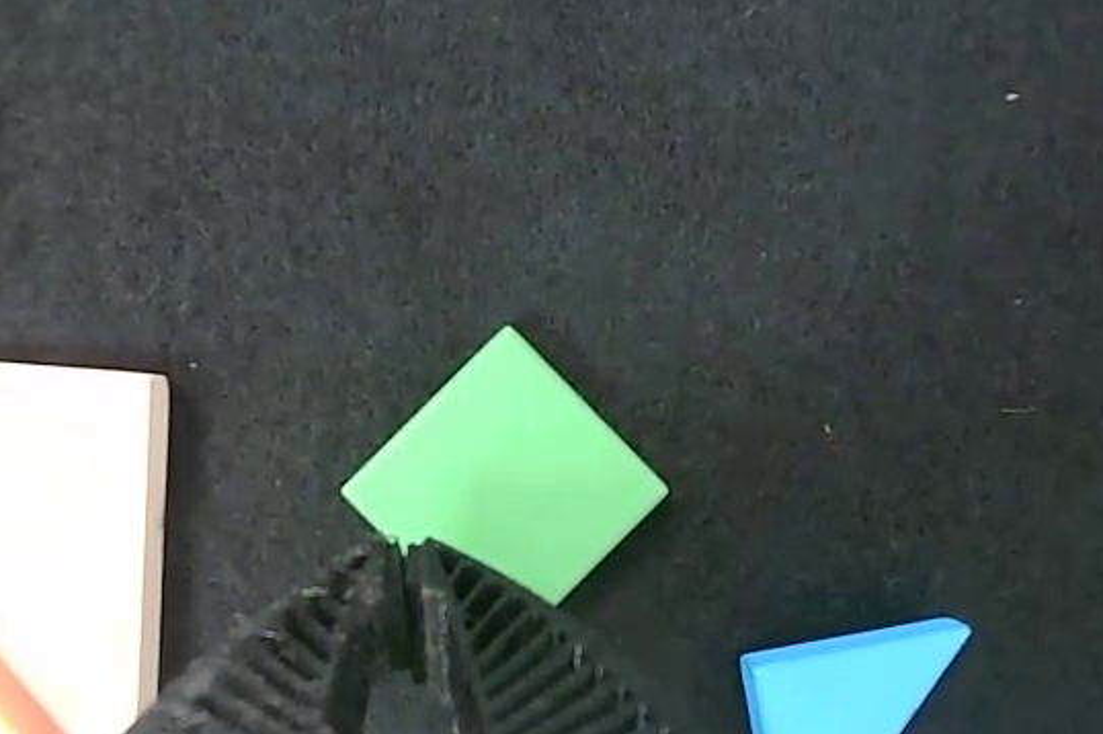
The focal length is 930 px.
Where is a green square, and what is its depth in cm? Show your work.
Pixel: (509, 468)
Edges: (422, 405), (589, 572)
Apparent size = √((589 − 422)² + (572 − 405)²) = 236 px
Real size ≈ 3.5 cm
Distance from the camera = focal length × real size ÷ apparent size = 930 × 3.5 ÷ 236 = 13.8 cm
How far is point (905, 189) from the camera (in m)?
0.15
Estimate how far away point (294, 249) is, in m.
0.14
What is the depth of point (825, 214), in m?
0.15
